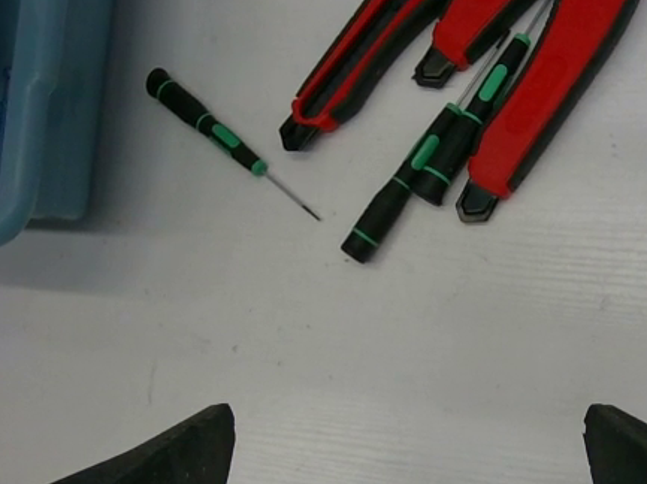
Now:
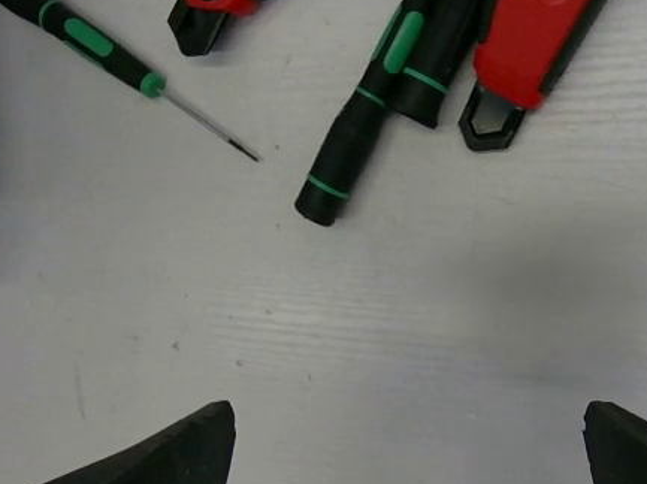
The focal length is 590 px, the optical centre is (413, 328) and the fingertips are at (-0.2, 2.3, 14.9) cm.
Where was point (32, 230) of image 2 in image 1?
[149, 259]
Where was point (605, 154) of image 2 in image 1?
[549, 230]
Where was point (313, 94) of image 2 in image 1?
[364, 182]
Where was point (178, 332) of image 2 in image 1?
[239, 338]
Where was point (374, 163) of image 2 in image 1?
[398, 226]
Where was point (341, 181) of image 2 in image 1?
[376, 233]
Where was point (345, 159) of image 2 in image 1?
[381, 219]
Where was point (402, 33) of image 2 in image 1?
[425, 147]
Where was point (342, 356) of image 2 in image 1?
[358, 362]
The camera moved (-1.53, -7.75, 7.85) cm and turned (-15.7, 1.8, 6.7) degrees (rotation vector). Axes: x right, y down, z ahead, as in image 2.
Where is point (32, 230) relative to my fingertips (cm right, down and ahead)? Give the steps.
Match in image 1: (149, 259)
Lens distortion: small
With the camera's turn undone = (149, 259) rotated by (15.7, -1.8, -6.7) degrees = (91, 119)
Shift in y = 119 − 230 = -111 px
Pixels from centre = 119 − 328 = -209 px
Depth = (focal length × move down − pixels from centre × move ahead) / shift = (590 × (-7.75) − (-209) × 7.85) / (-111) = (-4572.5 − (-1640.65)) / (-111) = -2931.85 / (-111) = 26.4 cm
Right of the camera ≈ -17.3 cm
Down from the camera ≈ -4.4 cm
Offset = (right, down, depth) − fingertips = (-17.3, -4.4, 26.4) − (-0.2, 2.3, 14.9) = (-17.1, -6.7, 11.5) cm
Between the fingers? no
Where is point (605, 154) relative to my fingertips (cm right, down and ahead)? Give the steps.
Match in image 1: (549, 230)
Lens distortion: small
With the camera's turn undone = (549, 230) rotated by (15.7, -1.8, -6.7) degrees = (518, 37)
Shift in y = 37 − 154 = -117 px
Pixels from centre = 37 − 328 = -291 px
Depth = (focal length × move down − pixels from centre × move ahead) / shift = (590 × (-7.75) − (-291) × 7.85) / (-117) = (-4572.5 − (-2284.35)) / (-117) = -2288.15 / (-117) = 19.6 cm
Right of the camera = (x − centre x) × depth / focal length = (605 − 413) × 19.6 / 590 = 6.4 cm
Down from the camera = (y − centre y) × depth / focal length = (154 − 328) × 19.6 / 590 = -5.8 cm
Offset = (right, down, depth) − fingertips = (6.4, -5.8, 19.6) − (-0.2, 2.3, 14.9) = (6.6, -8.1, 4.7) cm
Between the fingers? no
